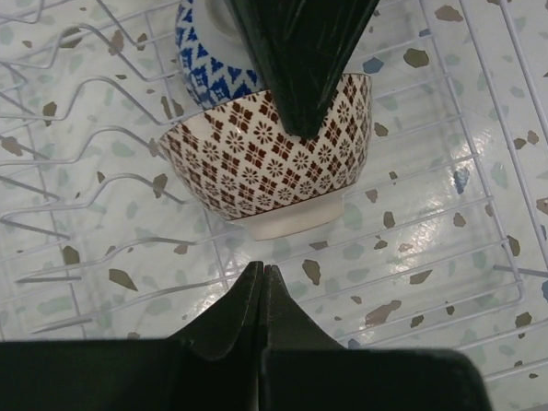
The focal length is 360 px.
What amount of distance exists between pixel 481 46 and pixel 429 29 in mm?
40

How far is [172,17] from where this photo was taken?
0.283 m

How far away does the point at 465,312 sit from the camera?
257mm

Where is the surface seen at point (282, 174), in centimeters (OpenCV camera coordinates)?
(0.3, -1.3, 14.9)

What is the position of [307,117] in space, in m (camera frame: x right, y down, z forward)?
(0.013, -0.033, 0.136)

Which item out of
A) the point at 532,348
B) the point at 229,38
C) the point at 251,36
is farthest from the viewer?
the point at 532,348

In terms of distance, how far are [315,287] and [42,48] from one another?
0.936 ft

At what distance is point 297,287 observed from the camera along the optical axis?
0.880ft

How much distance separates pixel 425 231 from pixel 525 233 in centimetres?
7.3

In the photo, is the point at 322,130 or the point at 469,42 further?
the point at 469,42

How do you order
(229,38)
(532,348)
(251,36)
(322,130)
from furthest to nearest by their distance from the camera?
(532,348), (229,38), (322,130), (251,36)

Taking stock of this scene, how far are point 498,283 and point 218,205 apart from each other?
0.217 metres

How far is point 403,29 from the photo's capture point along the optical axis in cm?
26.8

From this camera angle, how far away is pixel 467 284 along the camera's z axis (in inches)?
10.15

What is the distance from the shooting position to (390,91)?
26.7 cm

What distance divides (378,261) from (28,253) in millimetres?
273

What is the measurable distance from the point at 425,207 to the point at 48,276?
297 millimetres

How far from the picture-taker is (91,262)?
0.281m

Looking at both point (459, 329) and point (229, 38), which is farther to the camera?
point (459, 329)

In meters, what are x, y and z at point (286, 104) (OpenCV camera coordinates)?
(0.005, -0.037, 0.132)

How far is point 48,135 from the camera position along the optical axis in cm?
28.9

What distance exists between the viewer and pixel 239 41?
0.199 m

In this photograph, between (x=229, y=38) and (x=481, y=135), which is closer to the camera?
(x=229, y=38)
